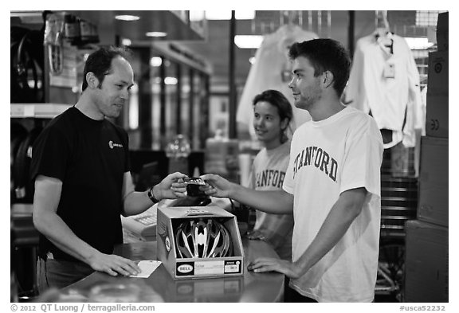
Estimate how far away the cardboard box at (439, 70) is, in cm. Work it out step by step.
Opposite edges: (437, 50), (437, 94)
Real size: about 21.3 cm
Size in the image = 94 - 50 = 44 px
Focal length: about 560 px
Depth = focal length * real size / size in the image = 560 * 21.3 / 44 = 271.1 cm
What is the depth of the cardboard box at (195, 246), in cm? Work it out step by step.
Opposite edges: (156, 243), (242, 243)
Real size: about 30.3 cm
Size in the image = 242 - 156 = 86 px
Depth = focal length * real size / size in the image = 560 * 30.3 / 86 = 197.3 cm
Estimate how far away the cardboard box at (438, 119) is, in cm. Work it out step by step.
Opposite edges: (437, 95), (437, 137)
Real size: about 20.6 cm
Size in the image = 137 - 95 = 42 px
Depth = focal length * real size / size in the image = 560 * 20.6 / 42 = 274.7 cm
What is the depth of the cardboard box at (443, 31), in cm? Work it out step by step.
Opposite edges: (442, 12), (442, 51)
Real size: about 18.1 cm
Size in the image = 51 - 12 = 39 px
Depth = focal length * real size / size in the image = 560 * 18.1 / 39 = 259.9 cm
